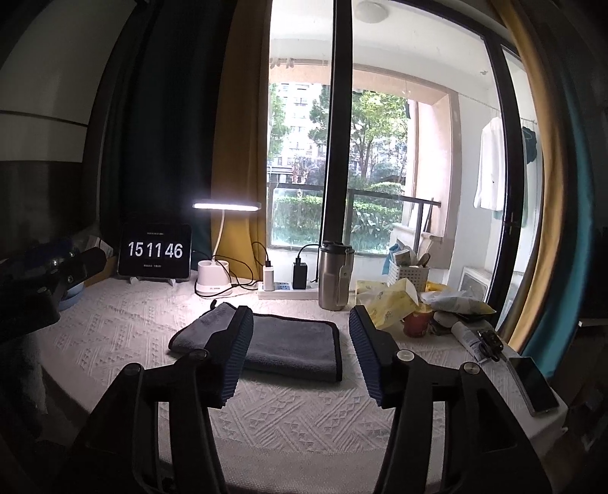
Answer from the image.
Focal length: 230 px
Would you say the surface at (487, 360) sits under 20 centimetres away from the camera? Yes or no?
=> No.
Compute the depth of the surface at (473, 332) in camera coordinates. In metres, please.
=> 0.388 metres.
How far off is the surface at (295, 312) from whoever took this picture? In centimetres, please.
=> 55.7 centimetres.
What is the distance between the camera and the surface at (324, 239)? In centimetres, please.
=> 77.4 centimetres.
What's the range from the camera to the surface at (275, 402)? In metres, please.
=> 0.270 metres.
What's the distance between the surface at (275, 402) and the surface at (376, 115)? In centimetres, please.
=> 269.7 centimetres.
